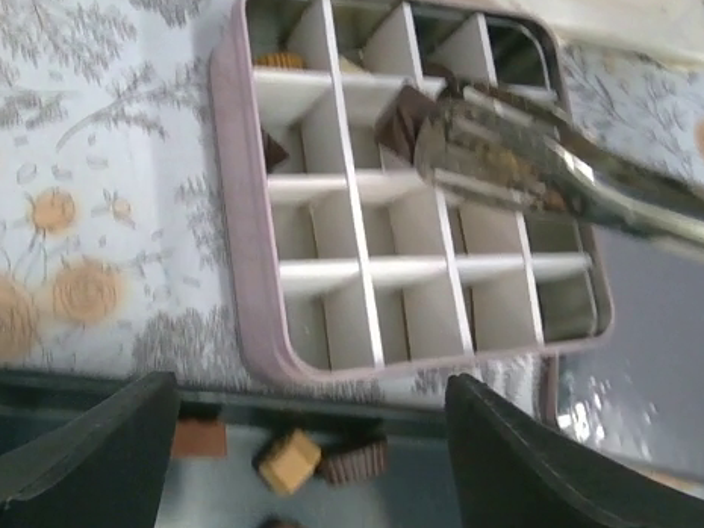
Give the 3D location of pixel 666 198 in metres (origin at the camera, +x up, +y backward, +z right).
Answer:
(0.024, -0.250, 0.117)

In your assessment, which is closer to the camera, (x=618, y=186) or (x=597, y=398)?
(x=618, y=186)

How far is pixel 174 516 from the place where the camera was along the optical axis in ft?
0.896

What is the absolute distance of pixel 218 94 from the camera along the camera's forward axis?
319 mm

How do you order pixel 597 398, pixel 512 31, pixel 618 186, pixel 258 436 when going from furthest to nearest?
1. pixel 597 398
2. pixel 512 31
3. pixel 258 436
4. pixel 618 186

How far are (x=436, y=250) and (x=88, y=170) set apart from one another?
0.545 ft

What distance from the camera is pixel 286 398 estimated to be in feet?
0.937

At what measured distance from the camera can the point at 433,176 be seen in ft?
0.893

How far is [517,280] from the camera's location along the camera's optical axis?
0.327 meters

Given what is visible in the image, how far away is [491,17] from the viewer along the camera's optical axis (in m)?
0.360

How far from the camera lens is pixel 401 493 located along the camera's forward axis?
12.74 inches

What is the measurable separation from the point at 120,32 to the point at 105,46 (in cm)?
1.1

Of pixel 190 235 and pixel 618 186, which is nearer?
pixel 618 186

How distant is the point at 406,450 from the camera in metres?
0.331

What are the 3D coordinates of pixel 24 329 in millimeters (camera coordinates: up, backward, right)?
(-28, -267, -139)

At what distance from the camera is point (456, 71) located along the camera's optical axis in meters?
0.371

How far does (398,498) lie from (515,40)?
0.835 feet

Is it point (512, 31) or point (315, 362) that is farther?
point (512, 31)

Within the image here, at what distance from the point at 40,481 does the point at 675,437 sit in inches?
16.58

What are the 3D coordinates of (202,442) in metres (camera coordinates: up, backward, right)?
(-0.076, -0.268, -0.064)

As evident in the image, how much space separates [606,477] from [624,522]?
0.020 metres

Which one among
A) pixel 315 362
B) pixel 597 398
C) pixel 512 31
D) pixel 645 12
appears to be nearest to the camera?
pixel 315 362

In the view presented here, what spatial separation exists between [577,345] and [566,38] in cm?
22.3
